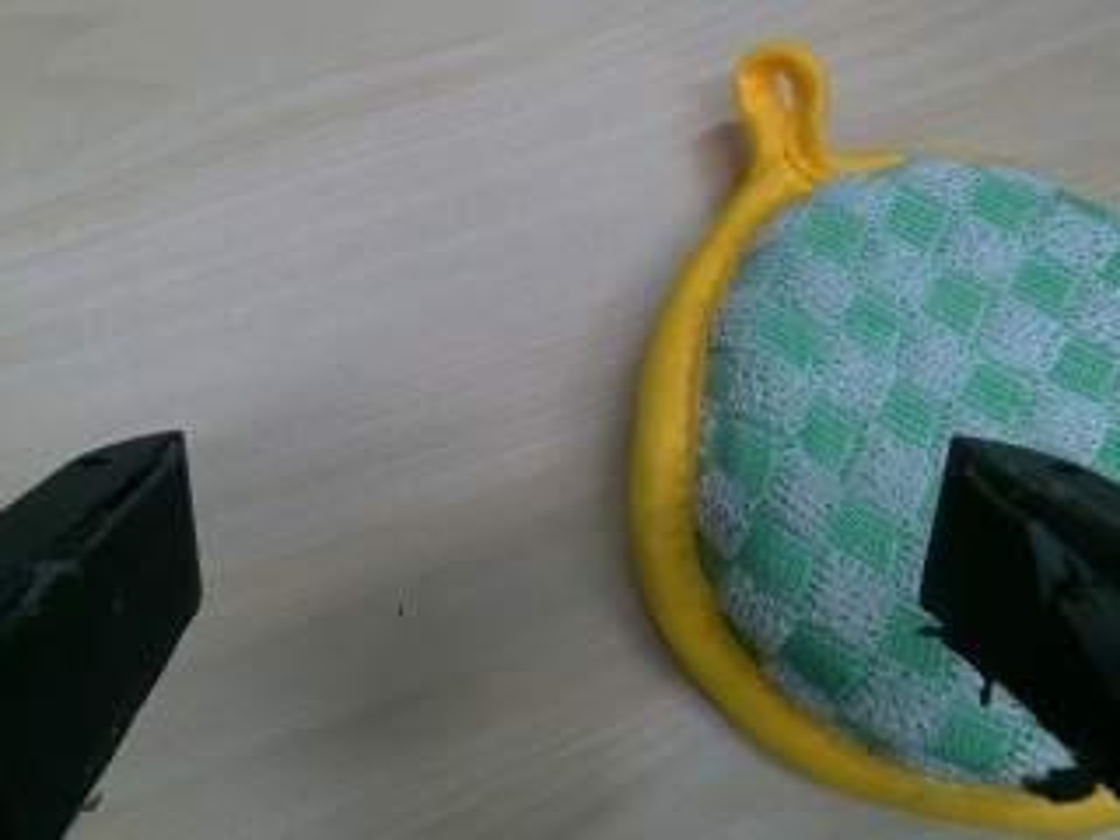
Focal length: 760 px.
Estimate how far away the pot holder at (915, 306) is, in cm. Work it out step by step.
Actual size ≈ 12.4 cm
Opposite edges: (829, 781), (1025, 171)
Size in the image = √((1025 - 829)² + (781 - 171)²) = 641 px
Distance from the camera = focal length · actual size / size in the image = 760 · 12.4 / 641 = 14.7 cm
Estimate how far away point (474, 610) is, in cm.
14.1
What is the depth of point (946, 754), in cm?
12.5
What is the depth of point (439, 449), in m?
0.148
